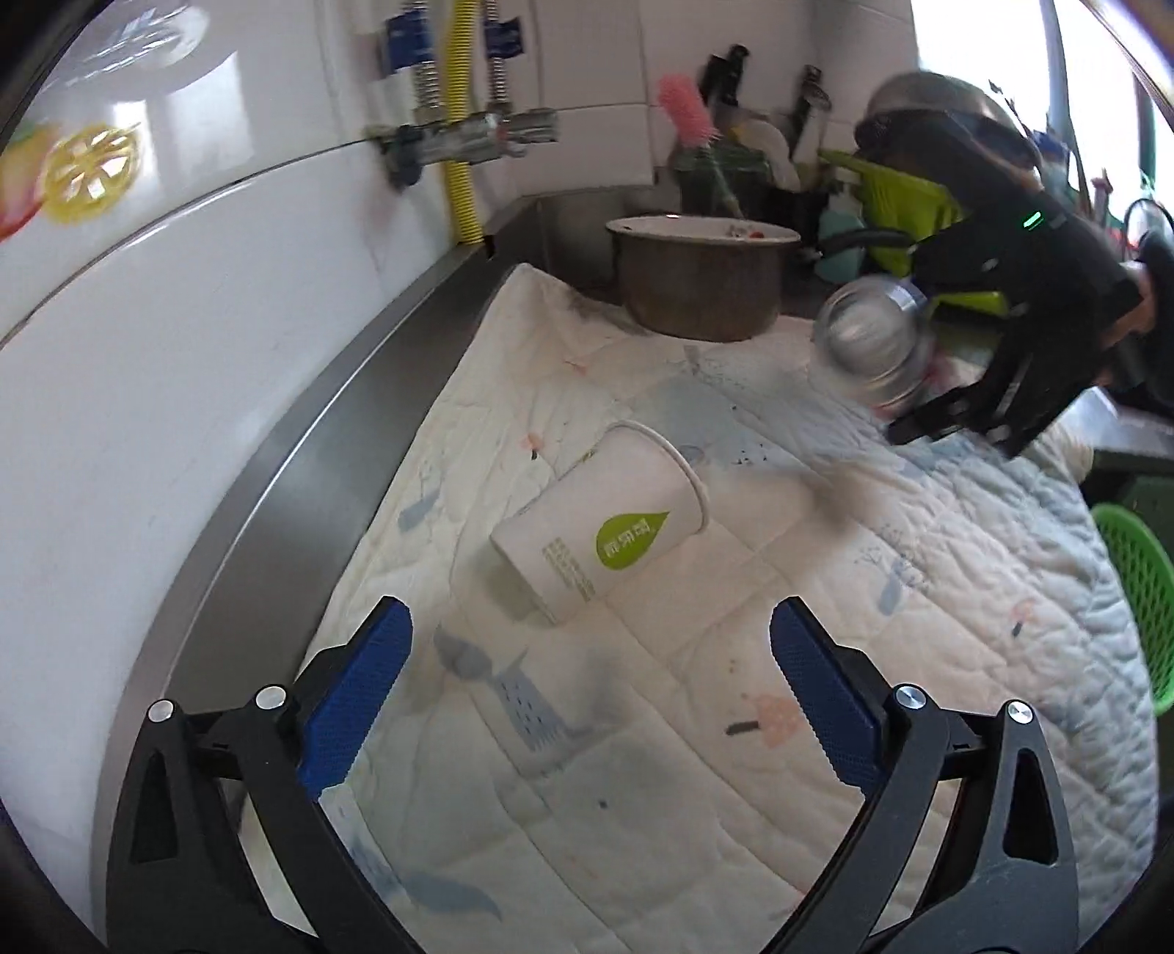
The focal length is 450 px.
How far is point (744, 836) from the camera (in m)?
0.129
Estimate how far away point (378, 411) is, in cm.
20.7
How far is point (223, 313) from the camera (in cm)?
12.7
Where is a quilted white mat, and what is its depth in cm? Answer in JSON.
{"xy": [661, 749], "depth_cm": 16.2}
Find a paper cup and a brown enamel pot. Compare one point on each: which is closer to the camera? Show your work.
Paper cup: pixel (610, 525), depth ~ 18.5 cm
Brown enamel pot: pixel (698, 287), depth ~ 35.1 cm
Compare the depths: 18.5 < 35.1
Closer: paper cup
